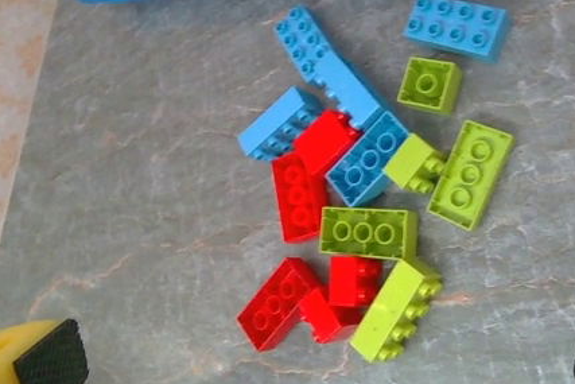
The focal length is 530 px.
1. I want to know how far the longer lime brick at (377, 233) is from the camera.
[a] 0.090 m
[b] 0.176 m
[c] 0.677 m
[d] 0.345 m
d
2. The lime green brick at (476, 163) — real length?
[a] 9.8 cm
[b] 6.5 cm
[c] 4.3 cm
b
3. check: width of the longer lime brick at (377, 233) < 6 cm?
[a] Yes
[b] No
a
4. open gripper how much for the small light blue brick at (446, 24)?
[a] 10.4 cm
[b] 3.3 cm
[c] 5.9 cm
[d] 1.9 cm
b
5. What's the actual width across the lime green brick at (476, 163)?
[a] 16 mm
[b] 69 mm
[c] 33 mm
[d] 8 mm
c
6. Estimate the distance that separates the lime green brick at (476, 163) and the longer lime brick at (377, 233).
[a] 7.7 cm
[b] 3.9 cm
a
